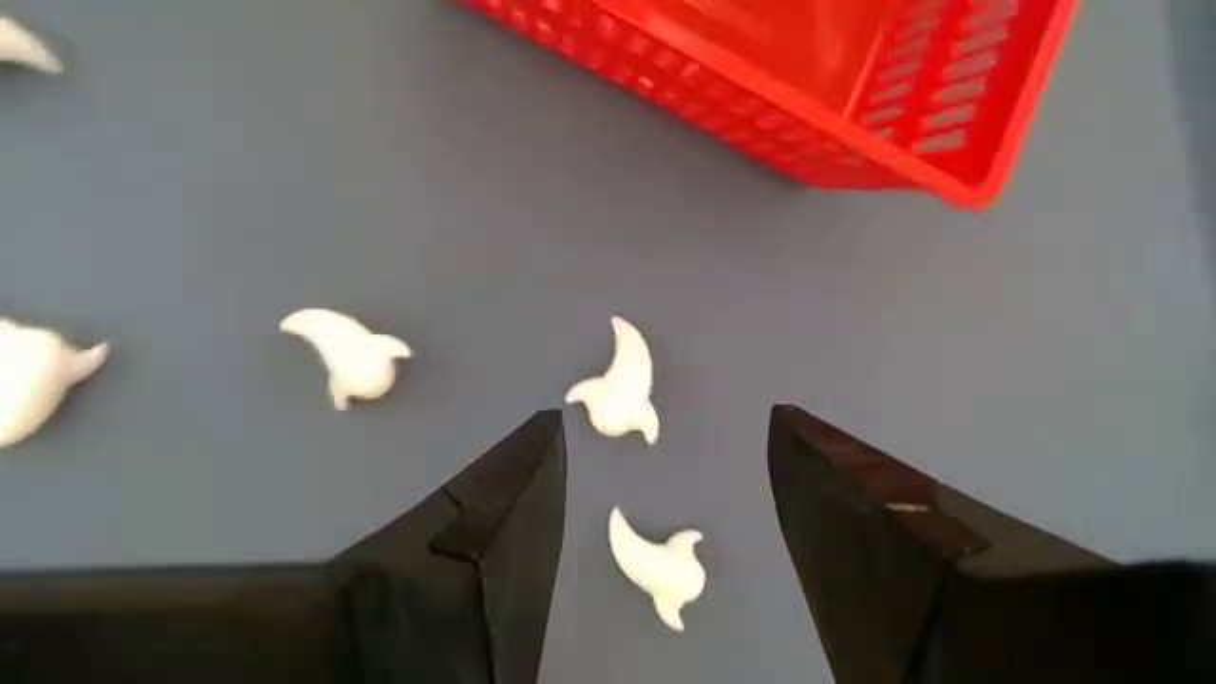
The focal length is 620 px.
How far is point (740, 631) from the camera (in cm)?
18.6
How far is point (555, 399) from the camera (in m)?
0.174
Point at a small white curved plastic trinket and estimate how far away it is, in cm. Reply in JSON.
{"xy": [622, 415], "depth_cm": 17.4}
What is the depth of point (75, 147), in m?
0.149
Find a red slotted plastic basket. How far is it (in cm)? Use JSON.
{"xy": [871, 94], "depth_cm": 18.1}
